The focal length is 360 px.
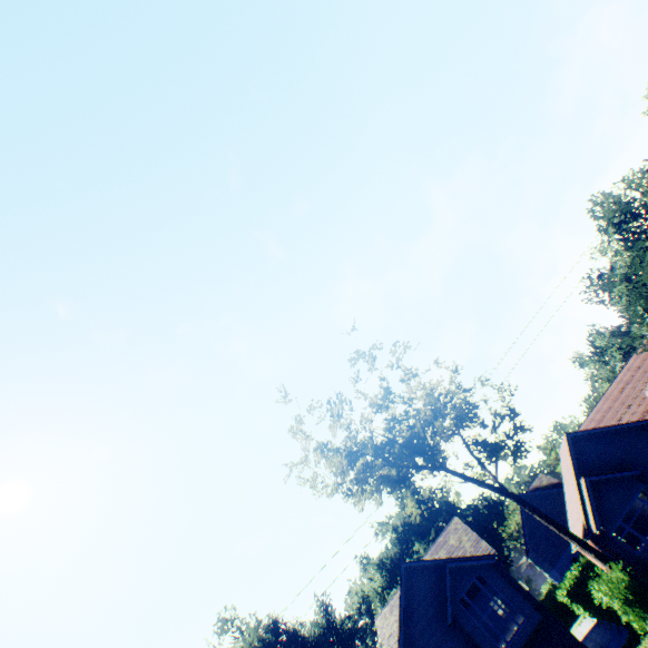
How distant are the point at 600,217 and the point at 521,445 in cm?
1929

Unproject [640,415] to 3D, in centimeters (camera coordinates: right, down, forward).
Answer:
(2528, 732, 2783)

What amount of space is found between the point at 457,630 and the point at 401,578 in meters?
4.54

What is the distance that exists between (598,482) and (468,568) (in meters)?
11.0

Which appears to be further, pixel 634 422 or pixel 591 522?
pixel 634 422

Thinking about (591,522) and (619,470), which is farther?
(619,470)

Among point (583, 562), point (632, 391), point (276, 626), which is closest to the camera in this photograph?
point (632, 391)

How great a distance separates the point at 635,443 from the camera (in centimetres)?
2608

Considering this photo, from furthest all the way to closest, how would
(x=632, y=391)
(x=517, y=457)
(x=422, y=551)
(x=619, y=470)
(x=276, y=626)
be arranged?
(x=422, y=551)
(x=276, y=626)
(x=632, y=391)
(x=619, y=470)
(x=517, y=457)

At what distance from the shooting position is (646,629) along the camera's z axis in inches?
651

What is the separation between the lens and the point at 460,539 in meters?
29.7

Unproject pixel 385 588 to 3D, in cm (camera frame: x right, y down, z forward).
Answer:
(1049, 4385, 5933)

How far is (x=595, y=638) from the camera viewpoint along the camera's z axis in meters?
24.5

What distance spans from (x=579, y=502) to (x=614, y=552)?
3.29 metres

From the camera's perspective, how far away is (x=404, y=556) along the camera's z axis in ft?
221

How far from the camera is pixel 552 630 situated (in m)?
22.7

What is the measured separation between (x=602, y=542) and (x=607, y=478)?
4265 millimetres

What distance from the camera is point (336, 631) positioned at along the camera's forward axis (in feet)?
172

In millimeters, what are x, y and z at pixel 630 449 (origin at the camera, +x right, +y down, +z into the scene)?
(22839, 9302, 26003)

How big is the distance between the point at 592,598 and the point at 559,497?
3834 cm

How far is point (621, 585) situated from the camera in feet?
52.0

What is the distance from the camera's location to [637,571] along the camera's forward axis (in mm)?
23181

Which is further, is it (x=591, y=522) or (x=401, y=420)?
(x=591, y=522)
